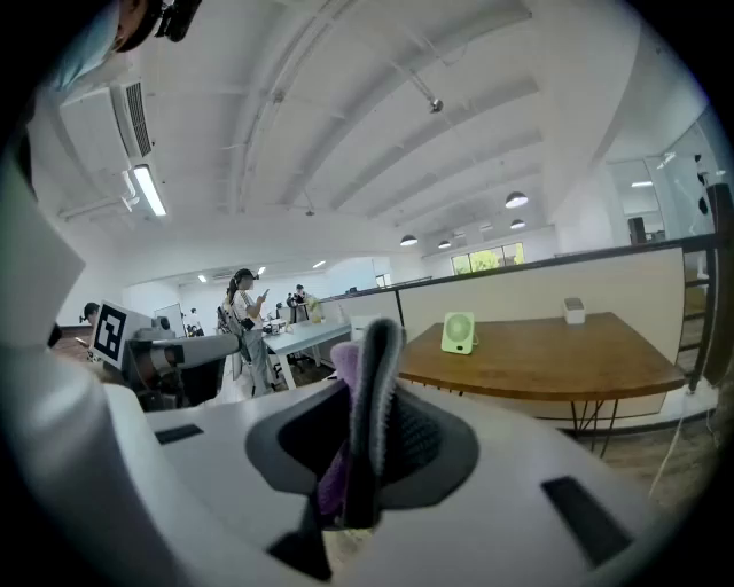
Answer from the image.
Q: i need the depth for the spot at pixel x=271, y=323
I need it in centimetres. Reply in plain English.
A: The camera is separated from the spot at pixel x=271, y=323 by 181.7 cm.
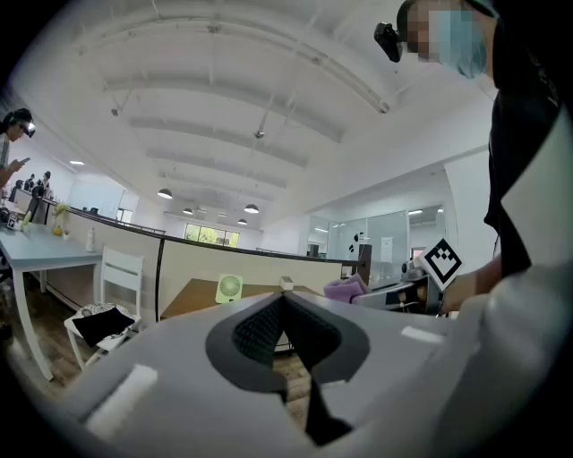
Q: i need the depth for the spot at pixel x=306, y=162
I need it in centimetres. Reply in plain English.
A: The camera is separated from the spot at pixel x=306, y=162 by 406.9 cm.
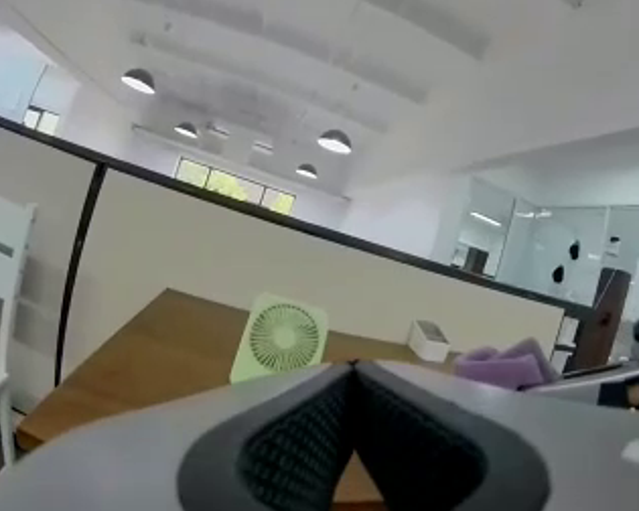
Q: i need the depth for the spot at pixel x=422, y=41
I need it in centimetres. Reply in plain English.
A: The camera is separated from the spot at pixel x=422, y=41 by 323.1 cm.
